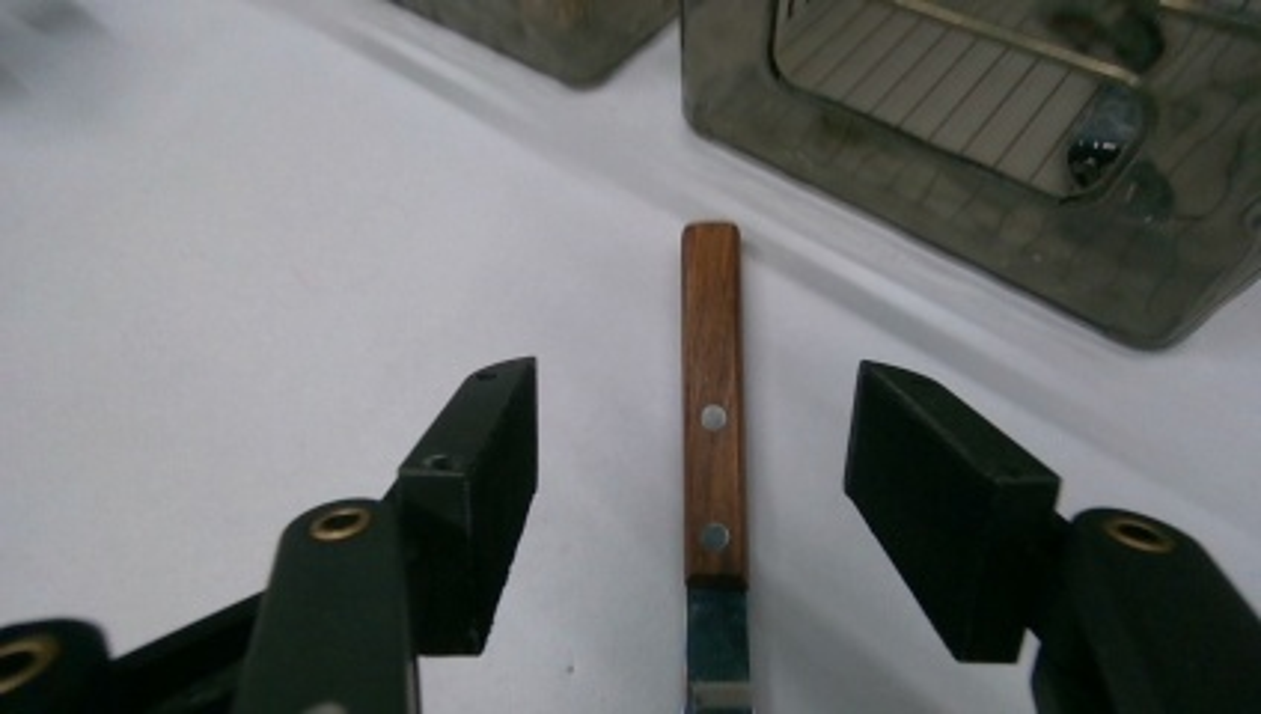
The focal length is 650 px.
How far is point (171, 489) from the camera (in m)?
0.17
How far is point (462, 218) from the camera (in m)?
0.20
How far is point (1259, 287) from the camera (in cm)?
16.0
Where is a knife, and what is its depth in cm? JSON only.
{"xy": [715, 545], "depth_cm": 13.6}
